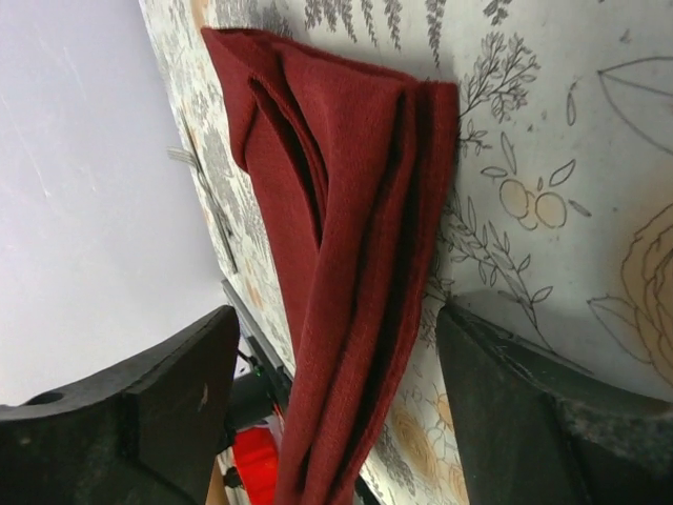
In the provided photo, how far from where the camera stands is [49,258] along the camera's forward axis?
71.5 centimetres

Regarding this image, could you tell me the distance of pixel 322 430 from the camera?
0.17 meters

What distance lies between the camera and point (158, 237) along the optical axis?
775 mm

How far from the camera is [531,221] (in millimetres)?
104

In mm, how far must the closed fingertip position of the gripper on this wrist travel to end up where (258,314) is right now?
414

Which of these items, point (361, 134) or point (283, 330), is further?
point (283, 330)

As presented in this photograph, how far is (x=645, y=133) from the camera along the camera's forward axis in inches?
2.94

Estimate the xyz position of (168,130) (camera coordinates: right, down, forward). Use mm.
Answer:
(-272, -197, 741)

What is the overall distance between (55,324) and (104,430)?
0.81 m

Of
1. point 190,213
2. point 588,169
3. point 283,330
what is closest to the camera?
point 588,169

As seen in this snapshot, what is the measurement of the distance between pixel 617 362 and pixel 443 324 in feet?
0.17

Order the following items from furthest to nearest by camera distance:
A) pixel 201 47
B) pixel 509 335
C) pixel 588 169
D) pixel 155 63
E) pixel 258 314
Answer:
pixel 155 63
pixel 258 314
pixel 201 47
pixel 509 335
pixel 588 169

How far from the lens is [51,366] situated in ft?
2.47

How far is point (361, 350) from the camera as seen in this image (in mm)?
152

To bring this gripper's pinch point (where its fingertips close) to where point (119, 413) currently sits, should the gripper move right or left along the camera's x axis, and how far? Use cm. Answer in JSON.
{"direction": "left", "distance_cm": 3.4}

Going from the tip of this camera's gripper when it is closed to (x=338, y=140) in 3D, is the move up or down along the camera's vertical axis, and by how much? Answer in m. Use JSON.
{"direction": "up", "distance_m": 0.053}

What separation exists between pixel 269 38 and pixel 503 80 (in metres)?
0.12

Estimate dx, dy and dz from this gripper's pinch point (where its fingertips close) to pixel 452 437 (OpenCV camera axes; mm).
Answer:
(45, 52, 28)

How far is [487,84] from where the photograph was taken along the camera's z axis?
10.3cm

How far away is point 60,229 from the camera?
0.71m

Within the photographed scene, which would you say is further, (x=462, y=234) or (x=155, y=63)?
(x=155, y=63)

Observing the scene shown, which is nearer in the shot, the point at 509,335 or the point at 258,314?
the point at 509,335

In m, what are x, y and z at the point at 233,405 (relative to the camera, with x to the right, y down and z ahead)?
(-0.125, 0.187, 0.554)

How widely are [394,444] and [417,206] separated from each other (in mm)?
158

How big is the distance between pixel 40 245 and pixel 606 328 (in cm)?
80.1

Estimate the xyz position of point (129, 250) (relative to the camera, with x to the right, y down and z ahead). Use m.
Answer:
(-0.346, -0.003, 0.762)

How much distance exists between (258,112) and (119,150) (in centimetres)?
60.8
